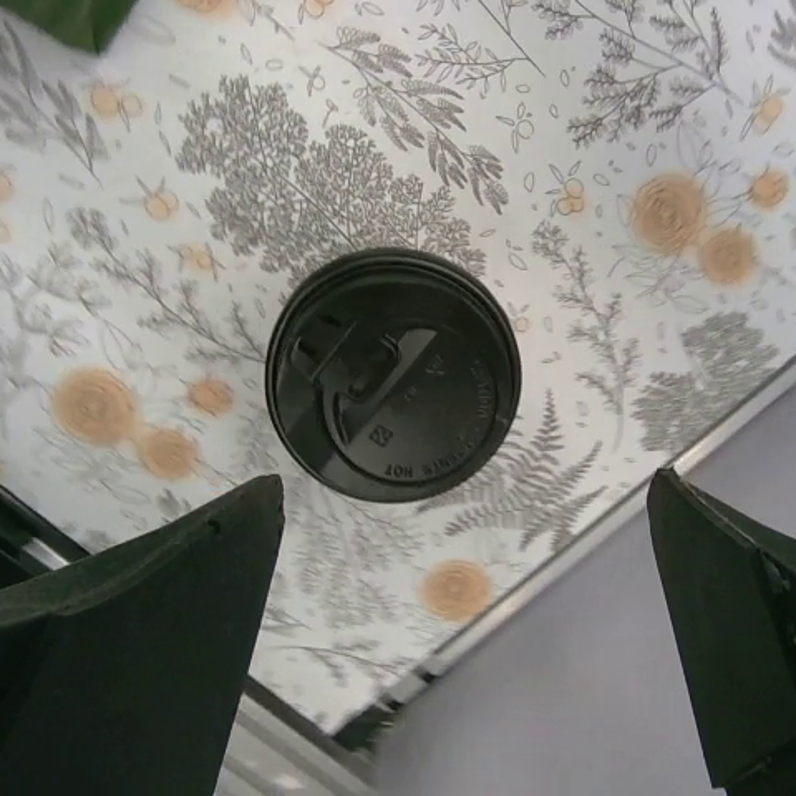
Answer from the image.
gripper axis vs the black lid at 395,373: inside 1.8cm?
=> nope
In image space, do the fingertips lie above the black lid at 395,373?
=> nope
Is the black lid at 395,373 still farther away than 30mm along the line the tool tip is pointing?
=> yep
